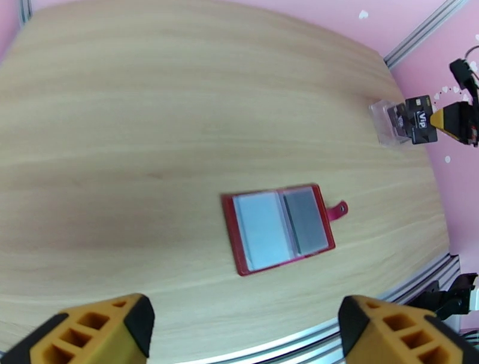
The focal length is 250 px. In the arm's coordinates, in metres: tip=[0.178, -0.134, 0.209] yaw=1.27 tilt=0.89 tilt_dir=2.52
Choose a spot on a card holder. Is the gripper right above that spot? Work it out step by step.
Card holder: at (278, 227)
Where the gripper would land: (180, 286)
Gap right in the image ≈ 0.125 m
Gap up in the image ≈ 0.079 m
Image right, in the arm's axes = (cos(yaw), sin(yaw)) = (cos(1.27), sin(1.27)) = (0.296, 0.955)
Image up, in the arm's axes = (-sin(yaw), cos(yaw)) = (-0.955, 0.296)
Move = gap right · image right + gap up · image up = 0.125 · (0.296, 0.955) + 0.079 · (-0.955, 0.296) = (-0.038, 0.143) m
New position = tip + move = (0.178, -0.134) + (-0.038, 0.143) = (0.140, 0.009) m
Length of the move = √((-0.038)² + 0.143²) = 0.148 m
Lined up (within 0.02 m)? 0.148 ≥ 0.02, so no
